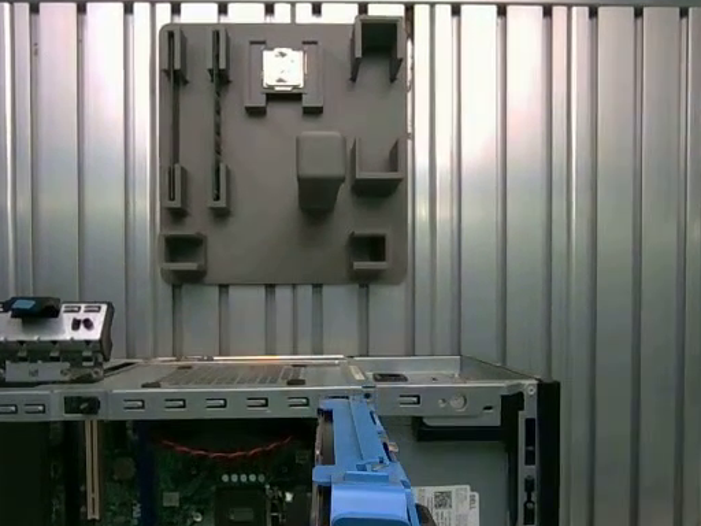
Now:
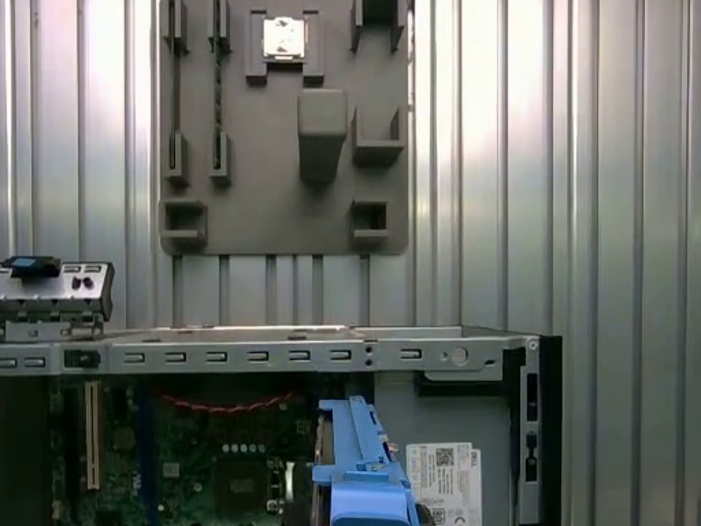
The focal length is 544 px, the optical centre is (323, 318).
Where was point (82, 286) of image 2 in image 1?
[82, 327]
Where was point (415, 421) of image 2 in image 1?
[413, 464]
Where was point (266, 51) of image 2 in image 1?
[265, 82]
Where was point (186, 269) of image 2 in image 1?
[186, 297]
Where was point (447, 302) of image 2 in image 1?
[446, 330]
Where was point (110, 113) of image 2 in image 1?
[110, 137]
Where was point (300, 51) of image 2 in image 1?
[299, 81]
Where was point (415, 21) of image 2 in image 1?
[414, 48]
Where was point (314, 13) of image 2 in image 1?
[313, 43]
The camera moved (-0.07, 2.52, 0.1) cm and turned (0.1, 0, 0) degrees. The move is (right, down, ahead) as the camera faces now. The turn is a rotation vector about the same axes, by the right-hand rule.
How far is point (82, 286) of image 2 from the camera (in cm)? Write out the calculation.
Match in image 1: (82, 327)
Lens distortion: small
Corrected for the turn = (82, 327) rotated by (-0.1, 0, 0) degrees = (82, 328)
Disparity in y = 328 − 286 = 42 px
Pixels from centre = 328 − 318 = 10 px
Depth = (focal length × move down − pixels from centre × move ahead) / disparity = (544 × 2.52 − 10 × 0.1) / 42 = (1370.88 − 1) / 42 = 1369.88 / 42 = 32.6 cm
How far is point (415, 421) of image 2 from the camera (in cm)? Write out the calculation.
Match in image 1: (413, 464)
Lens distortion: small
Corrected for the turn = (413, 464) rotated by (-0.1, 0, 0) degrees = (413, 465)
Disparity in y = 465 − 421 = 44 px
Pixels from centre = 465 − 318 = 147 px
Depth = (focal length × move down − pixels from centre × move ahead) / disparity = (544 × 2.52 − 147 × 0.1) / 44 = (1370.88 − 14.7) / 44 = 1356.18 / 44 = 30.8 cm
